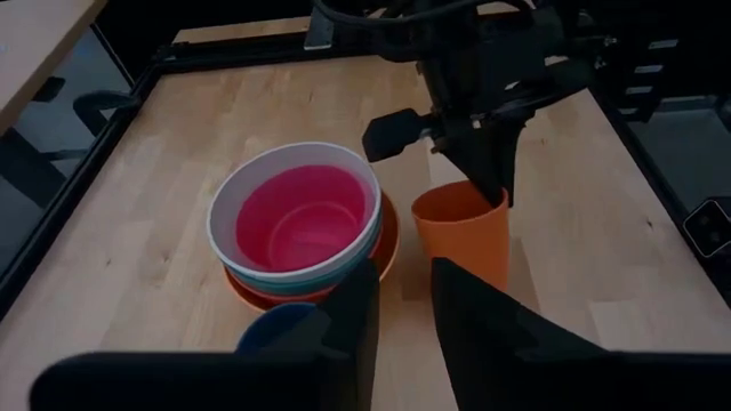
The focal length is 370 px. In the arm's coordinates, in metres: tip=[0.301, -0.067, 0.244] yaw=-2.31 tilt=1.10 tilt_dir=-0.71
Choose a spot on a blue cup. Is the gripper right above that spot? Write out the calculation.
Blue cup: at (280, 319)
Where the gripper would land: below the image
Offset right in the image ≈ -0.085 m
Offset up in the image ≈ 0.065 m
Image right, in the arm's axes = (cos(yaw), sin(yaw)) = (cos(-2.31), sin(-2.31)) = (-0.674, -0.739)
Image up, in the arm's axes = (-sin(yaw), cos(yaw)) = (0.739, -0.674)
Move = offset right × image right + offset up × image up = -0.085 × (-0.674, -0.739) + 0.065 × (0.739, -0.674) = (0.105, 0.019) m
New position = tip + move = (0.301, -0.067) + (0.105, 0.019) = (0.406, -0.048) m
Length of the move = √(0.105² + 0.019²) = 0.107 m
Lined up (within 0.02 m)? 0.107 ≥ 0.02, so no
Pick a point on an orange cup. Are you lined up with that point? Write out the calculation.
Orange cup: at (463, 228)
Where the gripper would land: below the image
Offset right in the image ≈ 0.054 m
Offset up in the image ≈ 0.118 m
Image right, in the arm's axes = (cos(yaw), sin(yaw)) = (cos(-2.31), sin(-2.31)) = (-0.674, -0.739)
Image up, in the arm's axes = (-sin(yaw), cos(yaw)) = (0.739, -0.674)
Move = offset right × image right + offset up × image up = 0.054 × (-0.674, -0.739) + 0.118 × (0.739, -0.674) = (0.051, -0.119) m
New position = tip + move = (0.301, -0.067) + (0.051, -0.119) = (0.352, -0.186) m
Length of the move = √(0.051² + (-0.119)²) = 0.129 m
Lined up (within 0.02 m)? 0.129 ≥ 0.02, so no
